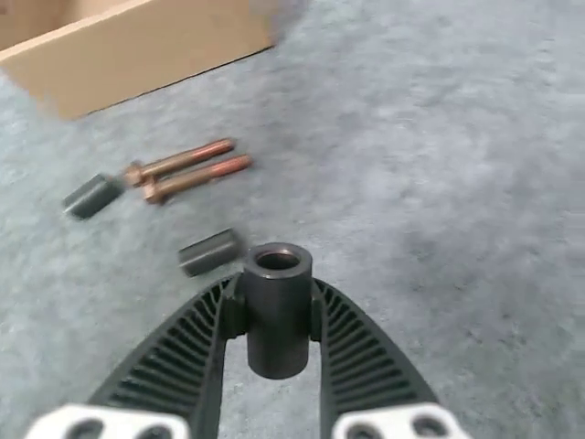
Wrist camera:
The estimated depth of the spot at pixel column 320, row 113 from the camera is 281 millimetres.
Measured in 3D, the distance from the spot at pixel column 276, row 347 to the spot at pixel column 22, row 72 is 284 millimetres.
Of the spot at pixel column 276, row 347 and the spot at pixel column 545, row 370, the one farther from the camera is the spot at pixel column 545, row 370.
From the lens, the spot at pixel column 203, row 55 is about 304 millimetres away.
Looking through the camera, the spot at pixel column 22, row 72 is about 282 millimetres away.
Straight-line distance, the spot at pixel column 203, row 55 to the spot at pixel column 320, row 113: 101 millimetres.
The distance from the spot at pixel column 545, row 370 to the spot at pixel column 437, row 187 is 107 millimetres.
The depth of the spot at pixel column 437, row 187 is 241 millimetres.
